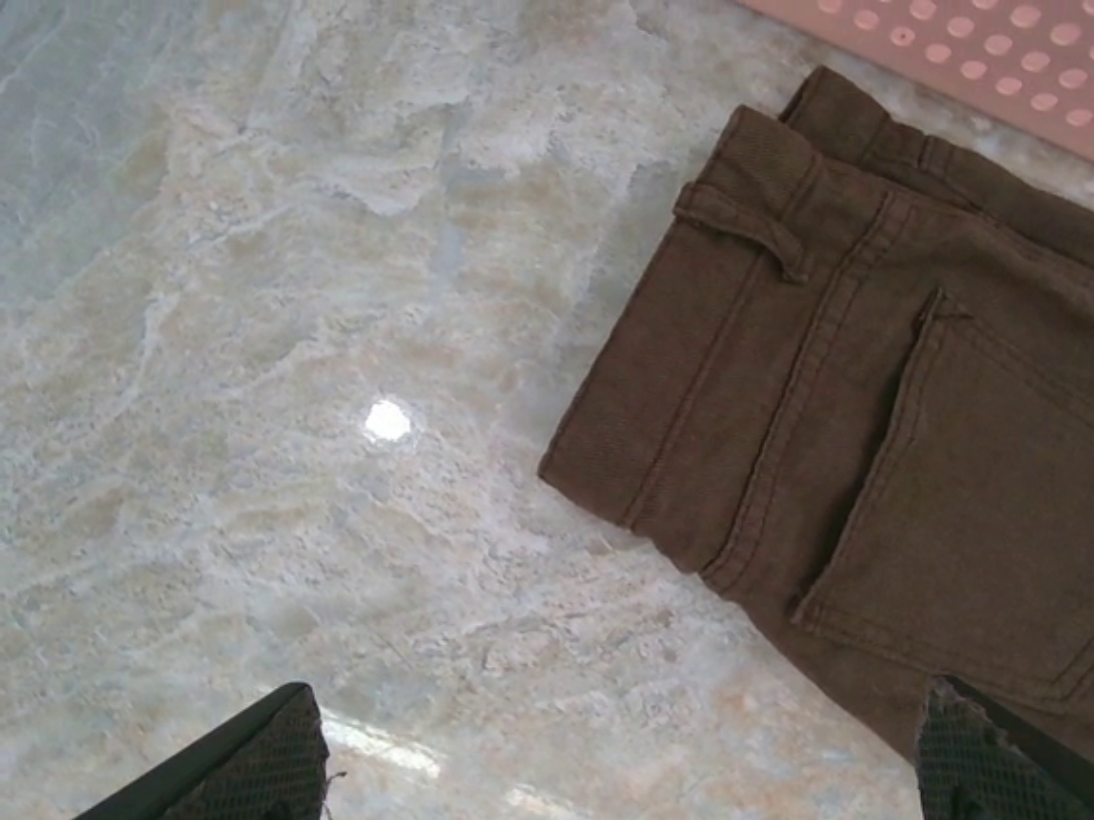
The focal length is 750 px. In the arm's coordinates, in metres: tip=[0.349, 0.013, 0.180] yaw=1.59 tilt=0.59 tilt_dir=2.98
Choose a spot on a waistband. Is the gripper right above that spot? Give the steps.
Waistband: pixel (706, 325)
Spot straight below the gripper: (562, 613)
Offset right in the picture ≈ 0.046 m
Offset up in the picture ≈ 0.095 m
Picture right, in the arm's axes = (cos(yaw), sin(yaw)) = (cos(1.59), sin(1.59)) = (-0.019, 1.000)
Picture up, in the arm's axes = (-sin(yaw), cos(yaw)) = (-1.000, -0.019)
Move = offset right * picture right + offset up * picture up = 0.046 * (-0.019, 1.000) + 0.095 * (-1.000, -0.019) = (-0.096, 0.044) m
Goal = tip + move = (0.349, 0.013) + (-0.096, 0.044) = (0.253, 0.057) m
Distance to move = sqrt((-0.096)^2 + 0.044^2) = 0.106 m
Lined up (within 0.02 m)? 0.106 >= 0.02, so no
